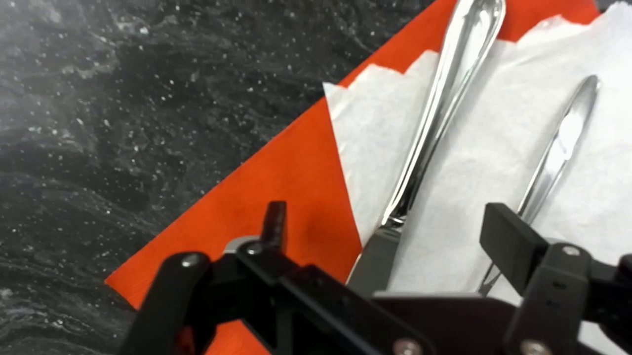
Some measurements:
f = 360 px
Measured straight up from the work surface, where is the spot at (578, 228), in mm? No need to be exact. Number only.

0

